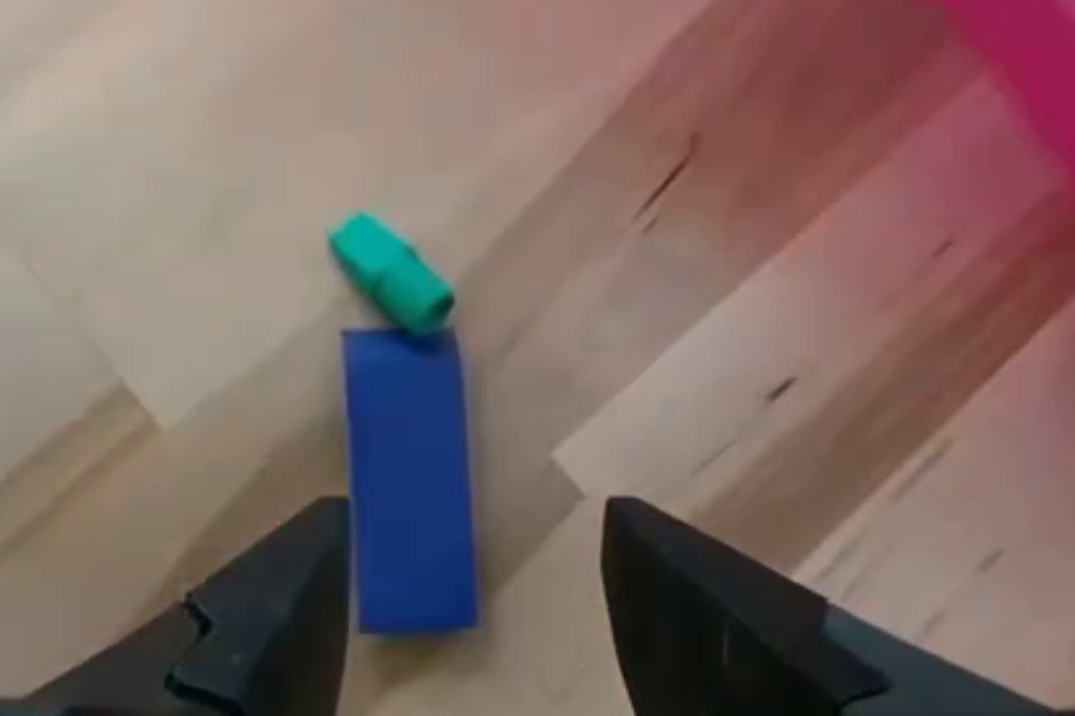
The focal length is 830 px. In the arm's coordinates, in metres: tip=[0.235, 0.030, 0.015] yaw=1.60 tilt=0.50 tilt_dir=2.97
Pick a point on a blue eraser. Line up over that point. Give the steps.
Blue eraser: at (401, 370)
Spot straight below the gripper: (458, 533)
Error right in the picture ~ -0.009 m
Error up in the picture ~ 0.027 m
Picture right, in the arm's axes = (cos(yaw), sin(yaw)) = (cos(1.60), sin(1.60)) = (-0.029, 1.000)
Picture up, in the arm's axes = (-sin(yaw), cos(yaw)) = (-1.000, -0.029)
Move = error right * picture right + error up * picture up = -0.009 * (-0.029, 1.000) + 0.027 * (-1.000, -0.029) = (-0.027, -0.010) m
Goal = tip + move = (0.235, 0.030) + (-0.027, -0.010) = (0.208, 0.020) m
Distance to move = sqrt((-0.027)**2 + (-0.010)**2) = 0.029 m
Lined up already (within 0.02 m)? 0.029 >= 0.02, so no
